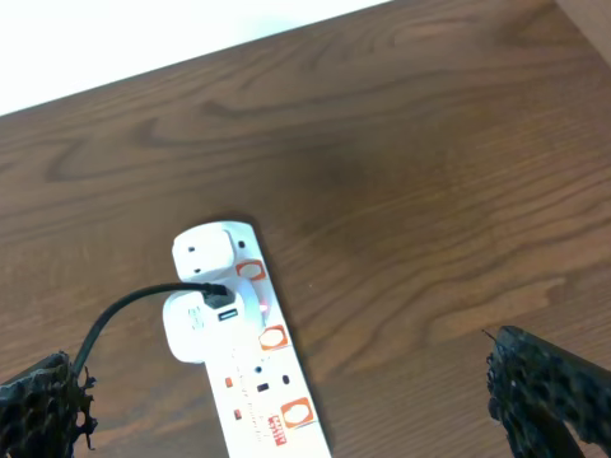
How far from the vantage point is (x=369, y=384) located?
0.320 metres

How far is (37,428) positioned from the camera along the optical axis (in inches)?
3.06

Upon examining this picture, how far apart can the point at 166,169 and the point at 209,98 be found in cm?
9.2

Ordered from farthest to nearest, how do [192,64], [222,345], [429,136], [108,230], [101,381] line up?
1. [192,64]
2. [429,136]
3. [108,230]
4. [101,381]
5. [222,345]

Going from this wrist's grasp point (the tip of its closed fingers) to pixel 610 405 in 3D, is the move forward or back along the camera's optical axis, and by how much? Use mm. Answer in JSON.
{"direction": "back", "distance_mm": 17}

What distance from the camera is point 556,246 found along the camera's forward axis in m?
0.365

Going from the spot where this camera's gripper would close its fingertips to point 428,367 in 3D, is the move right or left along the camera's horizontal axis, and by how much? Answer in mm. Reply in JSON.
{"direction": "right", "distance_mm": 102}

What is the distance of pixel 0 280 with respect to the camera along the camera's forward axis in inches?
13.57

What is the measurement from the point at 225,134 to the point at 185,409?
25.2 cm

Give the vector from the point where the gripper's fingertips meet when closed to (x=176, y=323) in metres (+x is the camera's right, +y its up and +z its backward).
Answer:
(-0.081, -0.031, -0.185)

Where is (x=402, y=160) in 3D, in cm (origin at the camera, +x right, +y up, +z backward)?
(9.0, 6.4, -39.6)

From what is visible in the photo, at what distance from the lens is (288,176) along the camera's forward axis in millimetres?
389

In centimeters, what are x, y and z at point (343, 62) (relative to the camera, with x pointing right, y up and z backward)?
(3.9, 17.6, -44.1)

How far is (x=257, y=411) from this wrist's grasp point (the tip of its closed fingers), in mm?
215

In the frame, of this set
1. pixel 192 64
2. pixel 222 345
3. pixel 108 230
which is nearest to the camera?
pixel 222 345

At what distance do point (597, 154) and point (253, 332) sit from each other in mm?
353

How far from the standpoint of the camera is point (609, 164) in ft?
1.299

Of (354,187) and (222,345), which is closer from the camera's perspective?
(222,345)

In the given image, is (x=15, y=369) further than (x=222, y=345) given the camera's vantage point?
Yes

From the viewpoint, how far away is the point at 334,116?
16.34 inches

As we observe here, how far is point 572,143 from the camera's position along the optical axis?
0.405 meters

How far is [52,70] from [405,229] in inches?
14.67

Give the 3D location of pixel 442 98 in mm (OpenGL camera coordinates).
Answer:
(135, 130, -424)

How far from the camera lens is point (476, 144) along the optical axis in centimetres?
40.4

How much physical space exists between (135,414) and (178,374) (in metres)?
0.043

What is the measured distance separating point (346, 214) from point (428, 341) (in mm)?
125

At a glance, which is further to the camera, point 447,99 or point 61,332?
point 447,99
